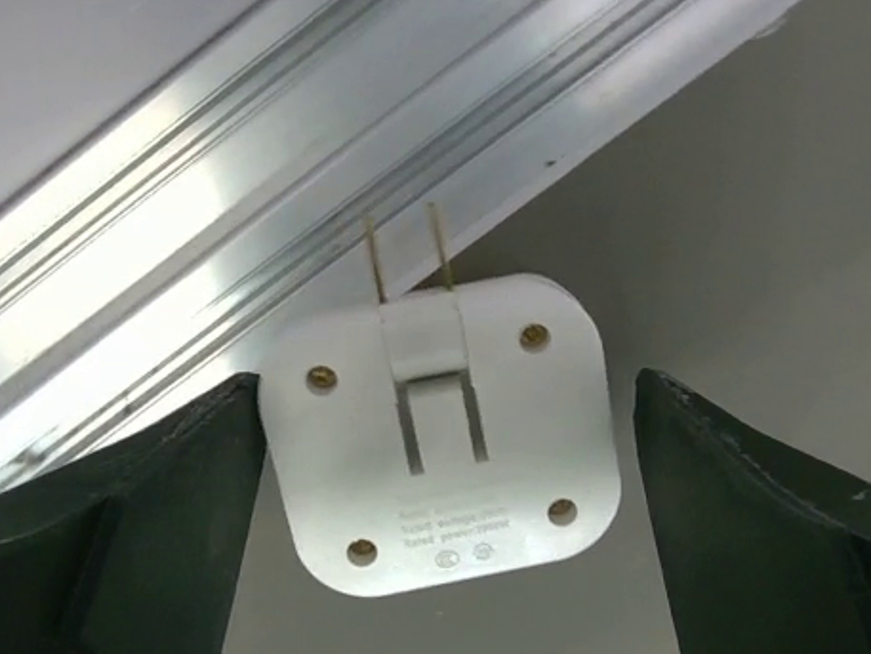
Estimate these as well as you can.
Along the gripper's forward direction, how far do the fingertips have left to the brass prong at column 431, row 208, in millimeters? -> 29 mm
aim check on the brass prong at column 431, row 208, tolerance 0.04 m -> yes
